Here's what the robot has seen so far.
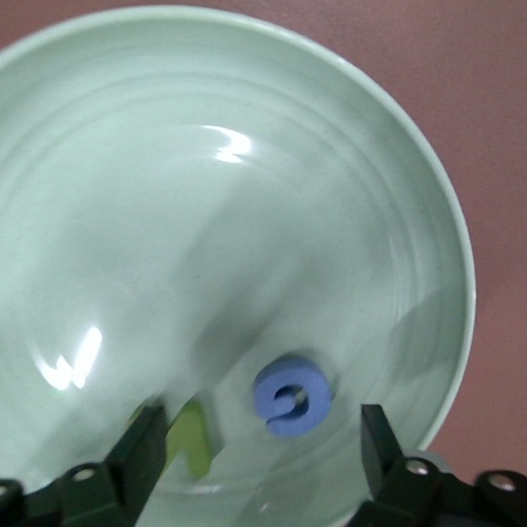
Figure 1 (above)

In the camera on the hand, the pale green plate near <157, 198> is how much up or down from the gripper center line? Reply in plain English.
Moving 0.085 meters up aligns it.
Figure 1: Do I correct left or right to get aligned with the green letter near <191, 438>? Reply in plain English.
The green letter near <191, 438>? left.
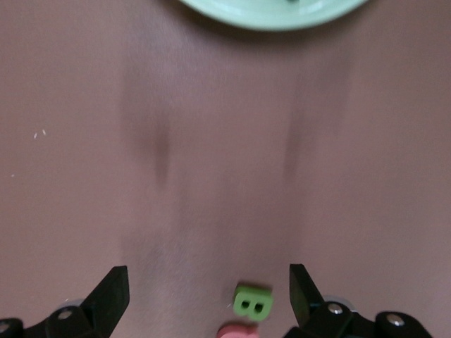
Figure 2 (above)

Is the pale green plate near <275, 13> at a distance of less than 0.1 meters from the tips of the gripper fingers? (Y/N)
N
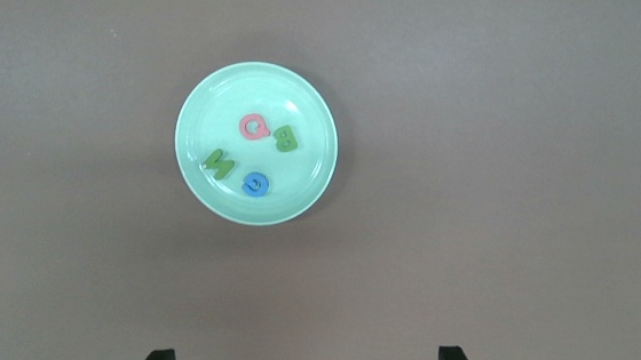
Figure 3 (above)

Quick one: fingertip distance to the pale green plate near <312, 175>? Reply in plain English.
Close to 0.407 meters.
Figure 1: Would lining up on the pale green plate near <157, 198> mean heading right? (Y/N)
N
